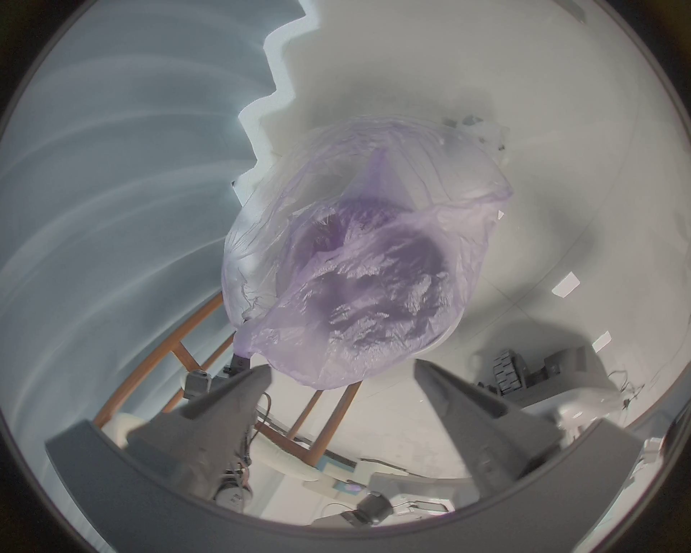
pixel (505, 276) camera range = 14 inches
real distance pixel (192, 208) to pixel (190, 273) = 7 inches
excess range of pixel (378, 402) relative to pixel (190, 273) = 16 inches
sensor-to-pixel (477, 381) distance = 21 inches
